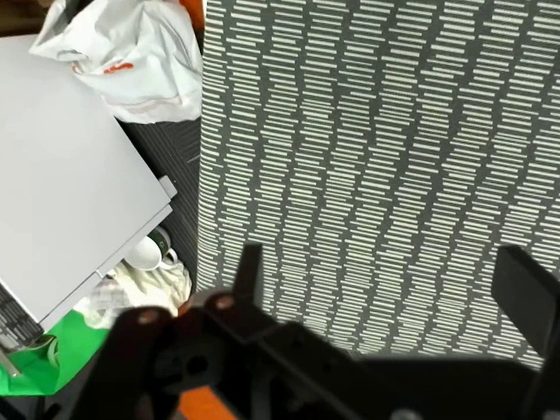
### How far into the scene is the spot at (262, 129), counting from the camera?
~419 mm.

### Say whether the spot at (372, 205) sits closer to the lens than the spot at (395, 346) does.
Yes.

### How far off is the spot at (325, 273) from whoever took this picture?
~478 mm.

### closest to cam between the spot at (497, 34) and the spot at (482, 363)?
The spot at (482, 363).

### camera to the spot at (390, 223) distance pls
~433 mm.

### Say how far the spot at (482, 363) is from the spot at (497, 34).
~330 mm.

